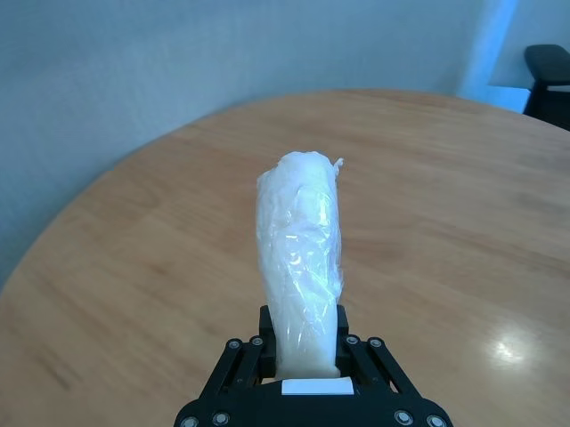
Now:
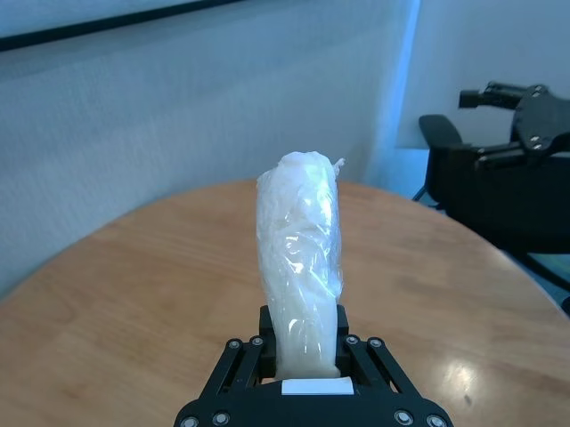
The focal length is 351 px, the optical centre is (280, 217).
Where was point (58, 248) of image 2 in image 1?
[140, 142]
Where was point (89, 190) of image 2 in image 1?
[172, 85]
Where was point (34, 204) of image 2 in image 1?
[121, 91]
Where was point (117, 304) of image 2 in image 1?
[198, 196]
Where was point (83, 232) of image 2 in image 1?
[164, 129]
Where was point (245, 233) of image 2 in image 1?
[331, 140]
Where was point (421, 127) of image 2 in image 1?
[527, 59]
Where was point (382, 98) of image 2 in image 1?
[484, 21]
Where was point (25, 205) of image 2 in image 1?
[113, 92]
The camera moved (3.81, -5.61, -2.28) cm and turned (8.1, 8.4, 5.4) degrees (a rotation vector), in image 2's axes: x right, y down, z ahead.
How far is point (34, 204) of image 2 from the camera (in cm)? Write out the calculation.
Match in image 1: (121, 91)
Lens distortion: small
With the camera's turn undone = (121, 91) rotated by (-8.1, -8.4, -5.4) degrees = (52, 155)
Disparity in y = 155 - 204 = -49 px
Pixels from centre = 155 - 217 = -62 px
Depth = (focal length × move down - pixels from centre × move ahead) / disparity = (351 × (-5.61) - (-62) × (-2.28)) / (-49) = (-1969.11 - 141.36) / (-49) = -2110.47 / (-49) = 43.1 cm
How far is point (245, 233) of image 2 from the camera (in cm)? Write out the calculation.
Match in image 1: (331, 140)
Lens distortion: small
With the camera's turn undone = (331, 140) rotated by (-8.1, -8.4, -5.4) degrees = (274, 189)
Disparity in y = 189 - 233 = -44 px
Pixels from centre = 189 - 217 = -28 px
Depth = (focal length × move down - pixels from centre × move ahead) / disparity = (351 × (-5.61) - (-28) × (-2.28)) / (-44) = (-1969.11 - 63.84) / (-44) = -2032.95 / (-44) = 46.2 cm
